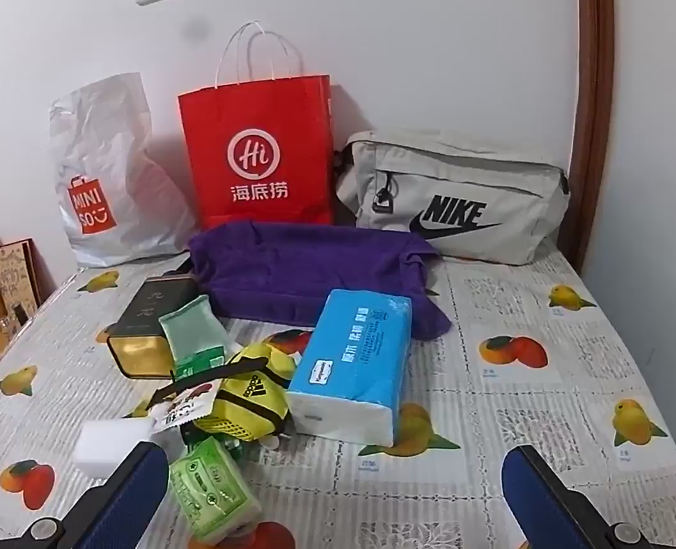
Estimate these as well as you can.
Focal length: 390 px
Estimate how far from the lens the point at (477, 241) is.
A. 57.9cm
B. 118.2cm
A
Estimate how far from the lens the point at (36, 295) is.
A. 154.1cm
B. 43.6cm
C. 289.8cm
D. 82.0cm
D
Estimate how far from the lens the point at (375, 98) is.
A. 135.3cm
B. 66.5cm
B
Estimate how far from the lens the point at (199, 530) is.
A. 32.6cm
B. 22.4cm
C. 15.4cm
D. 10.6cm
B
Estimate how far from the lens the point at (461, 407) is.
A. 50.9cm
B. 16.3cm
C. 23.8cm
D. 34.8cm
D
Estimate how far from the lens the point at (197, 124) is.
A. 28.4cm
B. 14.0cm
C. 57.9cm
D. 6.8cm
C
